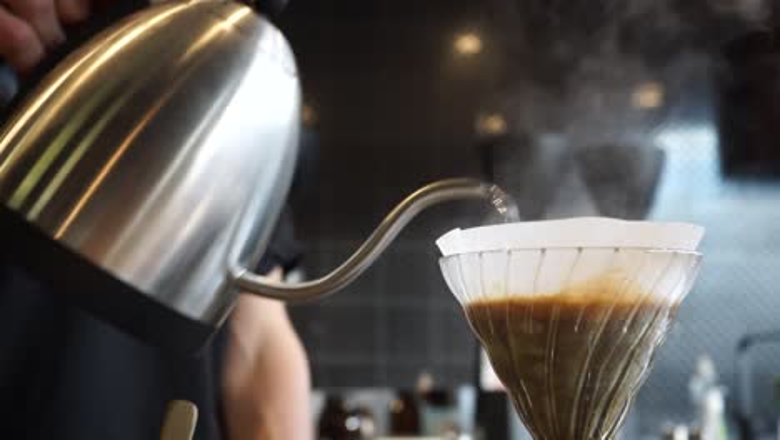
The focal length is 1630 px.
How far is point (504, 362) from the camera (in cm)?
76.9
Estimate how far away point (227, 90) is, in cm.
78.3
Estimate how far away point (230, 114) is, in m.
0.778
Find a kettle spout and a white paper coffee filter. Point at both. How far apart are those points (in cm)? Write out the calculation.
Kettle spout: at (377, 239), depth: about 73.0 cm
White paper coffee filter: at (570, 255), depth: about 73.4 cm
Gap across the image: about 8.7 cm
Depth gap = 73.4 - 73.0 = 0.4 cm
Distance = sqrt(gap across the image^2 + depth gap^2) = sqrt(8.7^2 + 0.4^2) = 8.7 cm
